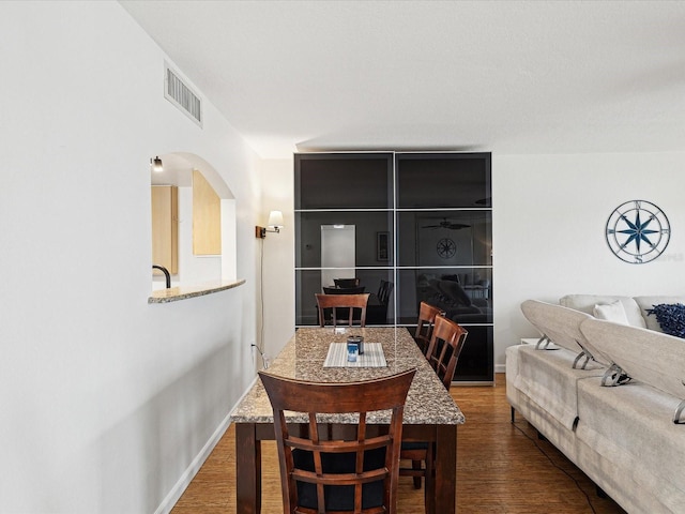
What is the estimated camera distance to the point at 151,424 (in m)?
2.05

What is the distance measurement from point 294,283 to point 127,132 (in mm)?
2726

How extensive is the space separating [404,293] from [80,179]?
3340mm

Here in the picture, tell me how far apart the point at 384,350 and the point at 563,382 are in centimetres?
106

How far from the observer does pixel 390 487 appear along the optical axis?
1.29 meters

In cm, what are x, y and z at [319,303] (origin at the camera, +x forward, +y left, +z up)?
(340, 18, -37)

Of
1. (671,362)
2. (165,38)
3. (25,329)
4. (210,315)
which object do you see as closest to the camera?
(25,329)

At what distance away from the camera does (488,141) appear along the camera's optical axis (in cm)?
420

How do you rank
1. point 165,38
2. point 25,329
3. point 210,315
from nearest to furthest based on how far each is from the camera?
point 25,329 < point 165,38 < point 210,315

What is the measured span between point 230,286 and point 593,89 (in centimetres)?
285

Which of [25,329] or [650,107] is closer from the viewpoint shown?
[25,329]

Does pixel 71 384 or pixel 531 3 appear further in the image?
pixel 531 3

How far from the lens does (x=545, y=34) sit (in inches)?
82.0

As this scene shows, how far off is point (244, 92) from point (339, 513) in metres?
2.48

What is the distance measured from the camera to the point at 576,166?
15.6 feet

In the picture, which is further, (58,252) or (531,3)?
(531,3)

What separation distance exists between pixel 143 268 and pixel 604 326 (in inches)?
87.0

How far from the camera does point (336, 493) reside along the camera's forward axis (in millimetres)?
1446

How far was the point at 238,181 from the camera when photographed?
3.76 meters

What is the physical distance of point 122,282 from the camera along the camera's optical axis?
1812 millimetres

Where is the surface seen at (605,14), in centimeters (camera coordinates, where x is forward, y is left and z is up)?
(192, -119, 110)

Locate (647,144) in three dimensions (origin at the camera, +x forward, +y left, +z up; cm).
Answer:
(432, -311, 115)

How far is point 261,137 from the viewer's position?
3930 mm
